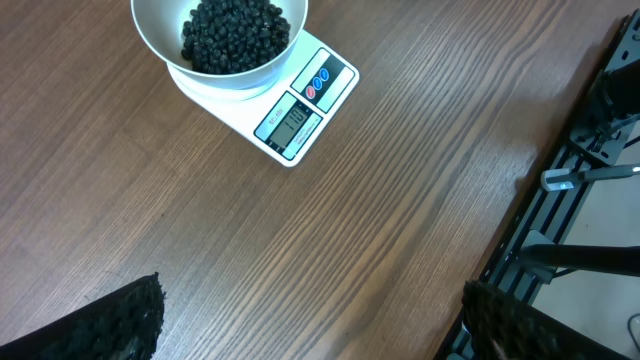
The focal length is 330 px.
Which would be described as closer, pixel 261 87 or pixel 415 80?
pixel 261 87

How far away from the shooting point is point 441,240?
1.302 ft

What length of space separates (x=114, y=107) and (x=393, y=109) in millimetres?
342

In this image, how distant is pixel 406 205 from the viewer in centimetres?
40.0

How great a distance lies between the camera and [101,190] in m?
0.368

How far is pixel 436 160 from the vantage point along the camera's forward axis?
41.3 centimetres

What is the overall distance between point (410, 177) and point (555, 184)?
0.591 feet

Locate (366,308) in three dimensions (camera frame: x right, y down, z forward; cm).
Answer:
(5.2, 14.7, 37.5)

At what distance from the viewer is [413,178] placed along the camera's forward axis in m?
0.406

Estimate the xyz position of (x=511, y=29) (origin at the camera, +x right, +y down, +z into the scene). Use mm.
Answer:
(271, -216, 457)

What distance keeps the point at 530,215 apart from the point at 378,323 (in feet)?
0.751

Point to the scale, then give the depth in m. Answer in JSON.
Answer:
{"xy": [299, 114], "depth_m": 0.387}

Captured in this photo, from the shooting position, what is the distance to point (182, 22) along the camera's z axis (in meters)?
0.364

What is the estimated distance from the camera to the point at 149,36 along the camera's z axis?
0.305 metres

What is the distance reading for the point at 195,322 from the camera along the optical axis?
0.354 m

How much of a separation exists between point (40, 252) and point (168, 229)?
13.6cm

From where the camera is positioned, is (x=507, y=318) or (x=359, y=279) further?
(x=359, y=279)

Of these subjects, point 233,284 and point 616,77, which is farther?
point 616,77
